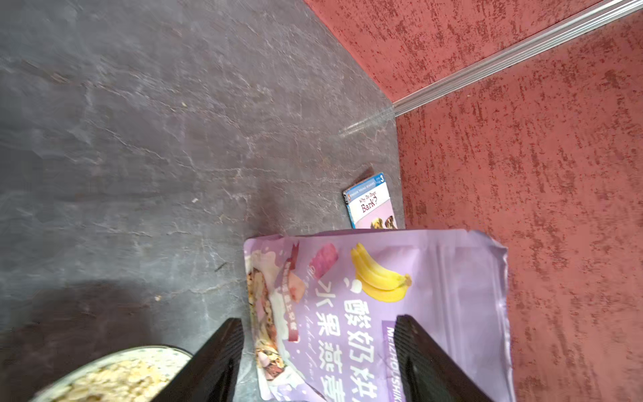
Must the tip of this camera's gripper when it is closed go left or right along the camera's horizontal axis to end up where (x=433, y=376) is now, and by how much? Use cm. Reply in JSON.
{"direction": "right", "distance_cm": 3.4}

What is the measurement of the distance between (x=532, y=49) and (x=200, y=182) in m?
0.804

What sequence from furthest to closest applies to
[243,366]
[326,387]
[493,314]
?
[243,366]
[326,387]
[493,314]

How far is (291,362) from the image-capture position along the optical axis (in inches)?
7.84

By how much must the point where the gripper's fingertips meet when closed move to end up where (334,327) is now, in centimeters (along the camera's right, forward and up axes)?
(1.1, 7.1, -3.7)

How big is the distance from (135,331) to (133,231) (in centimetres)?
7.6

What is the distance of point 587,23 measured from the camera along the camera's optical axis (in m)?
0.503

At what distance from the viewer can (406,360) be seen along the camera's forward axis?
0.085m

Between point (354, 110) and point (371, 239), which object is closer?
point (371, 239)

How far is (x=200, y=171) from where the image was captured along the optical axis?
241 mm

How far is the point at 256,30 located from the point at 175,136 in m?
0.211

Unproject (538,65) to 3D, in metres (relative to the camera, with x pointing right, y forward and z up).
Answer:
(0.544, 0.560, 0.312)

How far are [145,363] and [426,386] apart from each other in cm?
18.1

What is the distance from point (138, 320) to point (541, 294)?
70.6cm

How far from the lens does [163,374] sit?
0.170 meters

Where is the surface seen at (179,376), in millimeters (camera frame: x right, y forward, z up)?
(-40, 65, -48)

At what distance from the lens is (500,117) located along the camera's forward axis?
0.593m

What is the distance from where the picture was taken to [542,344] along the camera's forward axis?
474mm

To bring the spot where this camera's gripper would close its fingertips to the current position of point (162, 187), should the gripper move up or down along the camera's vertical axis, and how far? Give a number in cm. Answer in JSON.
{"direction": "up", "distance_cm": 6.1}

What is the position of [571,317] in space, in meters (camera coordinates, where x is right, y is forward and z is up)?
(0.510, 0.455, -0.223)

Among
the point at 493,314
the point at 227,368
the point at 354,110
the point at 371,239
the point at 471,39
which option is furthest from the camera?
the point at 471,39

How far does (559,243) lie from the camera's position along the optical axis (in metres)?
0.483

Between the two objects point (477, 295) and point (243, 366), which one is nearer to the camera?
point (477, 295)

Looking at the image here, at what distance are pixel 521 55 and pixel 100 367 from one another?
896mm

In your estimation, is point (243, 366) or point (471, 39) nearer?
point (243, 366)

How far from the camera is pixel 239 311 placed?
0.816ft

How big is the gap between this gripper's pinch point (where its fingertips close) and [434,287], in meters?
0.071
